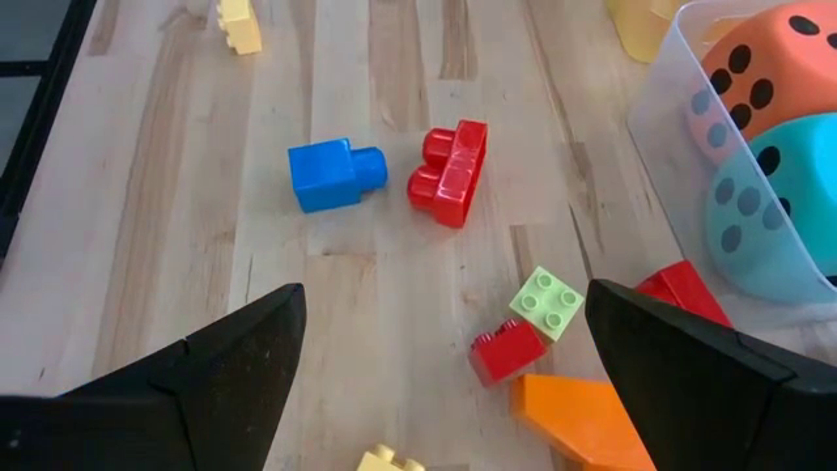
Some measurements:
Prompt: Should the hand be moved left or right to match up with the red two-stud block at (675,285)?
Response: Right.

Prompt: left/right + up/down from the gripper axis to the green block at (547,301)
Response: 6.2 cm to the right, 6.4 cm down.

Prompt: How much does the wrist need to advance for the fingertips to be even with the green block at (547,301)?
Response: 11.4 cm.

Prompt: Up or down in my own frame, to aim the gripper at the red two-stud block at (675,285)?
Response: Down.

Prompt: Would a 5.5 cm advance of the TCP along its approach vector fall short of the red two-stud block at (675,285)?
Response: Yes.

